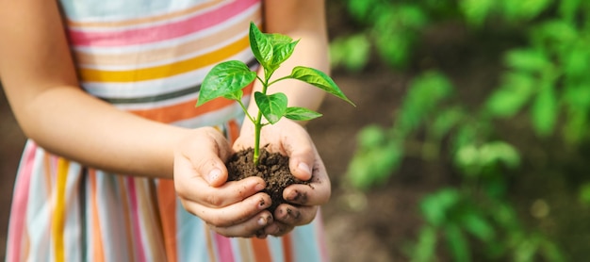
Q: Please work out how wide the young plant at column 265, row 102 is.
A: ~12.0 cm.
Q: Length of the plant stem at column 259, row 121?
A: ~7.8 cm.
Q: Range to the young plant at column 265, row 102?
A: ~90.8 cm.
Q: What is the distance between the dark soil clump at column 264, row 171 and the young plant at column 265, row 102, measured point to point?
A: ~8.8 cm.
